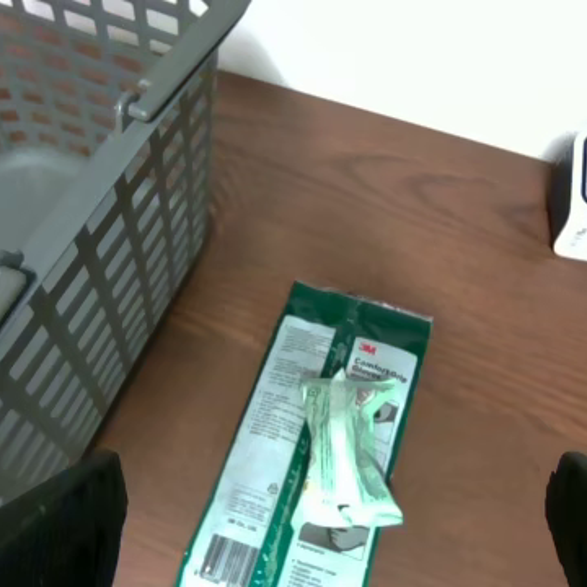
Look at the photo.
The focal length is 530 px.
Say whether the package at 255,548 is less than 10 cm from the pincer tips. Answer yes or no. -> No.
